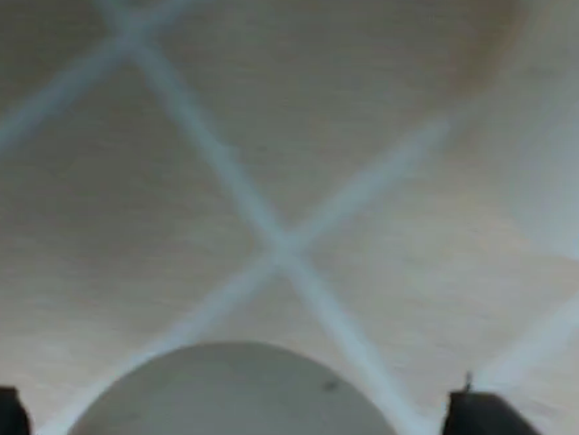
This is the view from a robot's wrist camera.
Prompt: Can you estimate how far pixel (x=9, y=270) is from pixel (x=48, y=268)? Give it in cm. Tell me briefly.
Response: Straight-line distance, pixel (x=48, y=268) to pixel (x=9, y=270): 0.5 centimetres.

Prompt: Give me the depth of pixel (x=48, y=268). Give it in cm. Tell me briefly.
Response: Pixel (x=48, y=268) lies at roughly 15.0 centimetres from the camera.

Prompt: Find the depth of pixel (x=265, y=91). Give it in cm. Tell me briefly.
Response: The distance between the lens and pixel (x=265, y=91) is 15.5 centimetres.

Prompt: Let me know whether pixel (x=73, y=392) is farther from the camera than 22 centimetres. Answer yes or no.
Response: No.

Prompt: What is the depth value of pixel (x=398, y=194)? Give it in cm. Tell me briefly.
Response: Measured from the camera, pixel (x=398, y=194) is 16.4 centimetres away.

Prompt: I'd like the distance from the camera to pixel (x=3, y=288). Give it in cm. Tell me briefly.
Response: The distance between the lens and pixel (x=3, y=288) is 14.9 centimetres.

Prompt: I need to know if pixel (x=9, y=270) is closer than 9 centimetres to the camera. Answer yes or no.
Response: No.

